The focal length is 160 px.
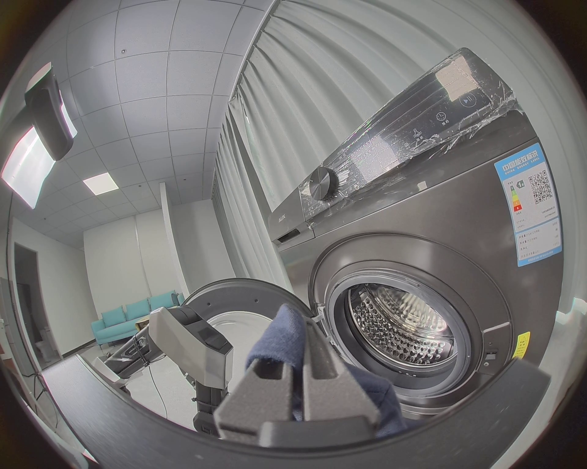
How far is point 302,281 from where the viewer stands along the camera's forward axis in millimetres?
427

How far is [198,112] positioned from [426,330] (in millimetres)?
2982

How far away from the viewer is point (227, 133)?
1.915m

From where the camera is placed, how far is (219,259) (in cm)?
363.3

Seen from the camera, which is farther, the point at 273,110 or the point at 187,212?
the point at 187,212

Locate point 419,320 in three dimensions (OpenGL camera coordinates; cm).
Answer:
(43.4, -29.8, -41.5)

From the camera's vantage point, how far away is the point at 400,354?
0.375 metres

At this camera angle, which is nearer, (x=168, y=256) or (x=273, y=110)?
(x=273, y=110)

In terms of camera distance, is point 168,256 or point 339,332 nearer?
point 339,332

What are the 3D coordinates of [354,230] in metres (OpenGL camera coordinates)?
(0.096, 0.007, -0.244)

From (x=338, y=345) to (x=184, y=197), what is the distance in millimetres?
4469

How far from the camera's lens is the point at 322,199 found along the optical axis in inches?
10.36

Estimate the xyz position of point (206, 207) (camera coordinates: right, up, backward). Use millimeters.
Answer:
(-2305, 711, -3824)

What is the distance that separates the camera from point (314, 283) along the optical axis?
394 mm

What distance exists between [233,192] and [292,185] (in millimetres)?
1424

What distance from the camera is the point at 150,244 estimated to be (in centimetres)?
286.1

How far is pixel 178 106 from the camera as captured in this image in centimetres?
140.8

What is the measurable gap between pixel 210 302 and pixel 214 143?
115.12 inches

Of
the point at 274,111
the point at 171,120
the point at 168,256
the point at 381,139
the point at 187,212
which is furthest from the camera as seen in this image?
the point at 187,212

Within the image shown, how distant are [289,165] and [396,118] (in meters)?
1.071

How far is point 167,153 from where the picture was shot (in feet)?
6.763

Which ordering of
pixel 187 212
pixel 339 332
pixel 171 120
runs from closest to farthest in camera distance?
pixel 339 332 < pixel 171 120 < pixel 187 212

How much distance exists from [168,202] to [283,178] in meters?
3.121
